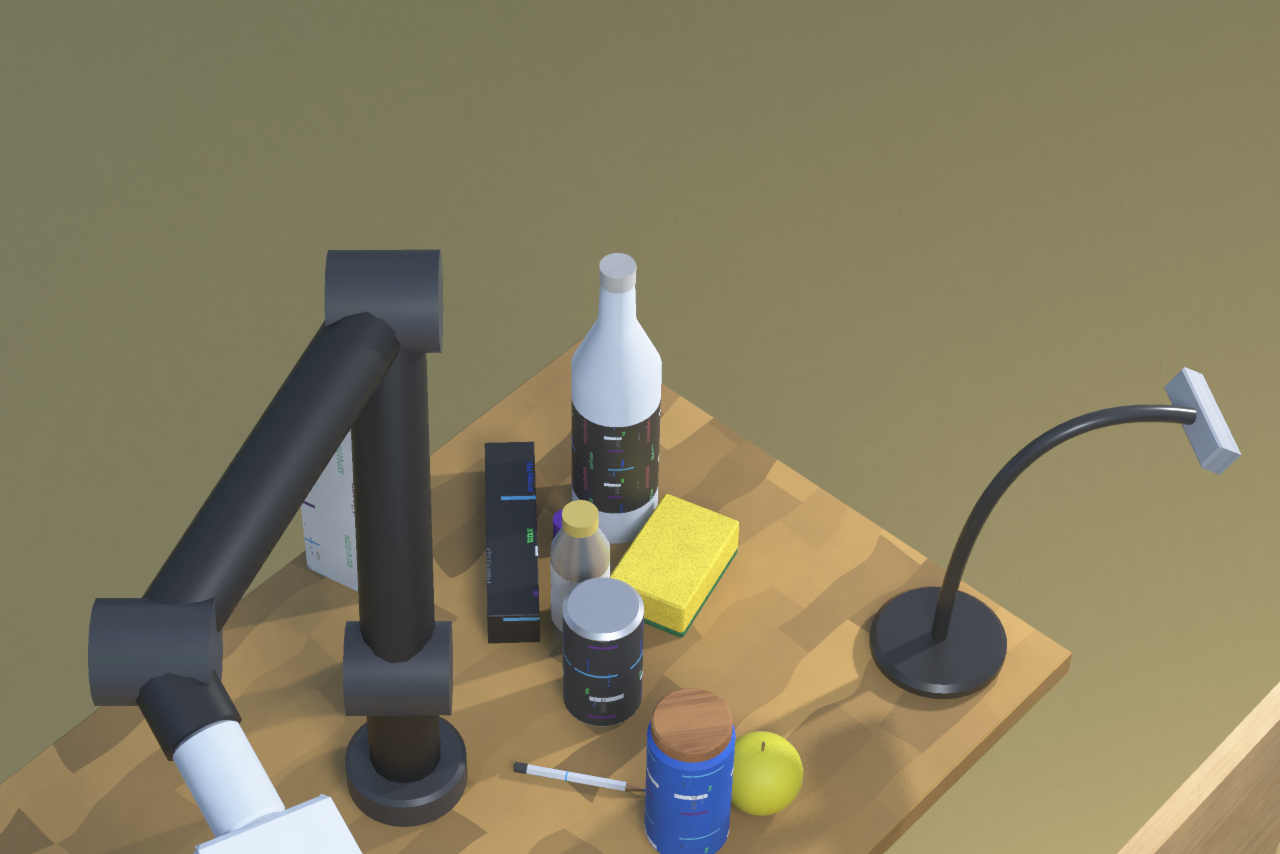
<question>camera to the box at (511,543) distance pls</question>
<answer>approximately 2.4 metres</answer>
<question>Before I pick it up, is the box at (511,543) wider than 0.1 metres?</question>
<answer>nope</answer>
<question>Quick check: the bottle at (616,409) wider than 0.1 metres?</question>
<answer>nope</answer>
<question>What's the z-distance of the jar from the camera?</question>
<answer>approximately 2.2 metres</answer>
